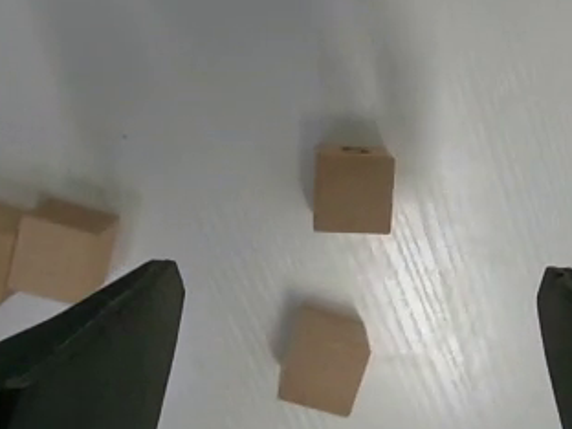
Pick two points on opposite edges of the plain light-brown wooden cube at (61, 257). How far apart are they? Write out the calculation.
Physical span: about 3.7 cm
Edges: (52, 297), (74, 204)
Span in the image = sqrt((74 - 52)^2 + (297 - 204)^2) = 96 px
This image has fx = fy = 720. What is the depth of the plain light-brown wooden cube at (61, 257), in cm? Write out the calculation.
Depth = focal length * physical span / span in the image = 720 * 3.7 / 96 = 27.8 cm
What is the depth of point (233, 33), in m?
0.287
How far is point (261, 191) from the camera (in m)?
0.298
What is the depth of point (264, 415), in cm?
31.4
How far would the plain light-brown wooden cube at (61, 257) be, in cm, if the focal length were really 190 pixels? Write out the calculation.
Depth = focal length * physical span / span in the image = 190 * 3.7 / 96 = 7.3 cm
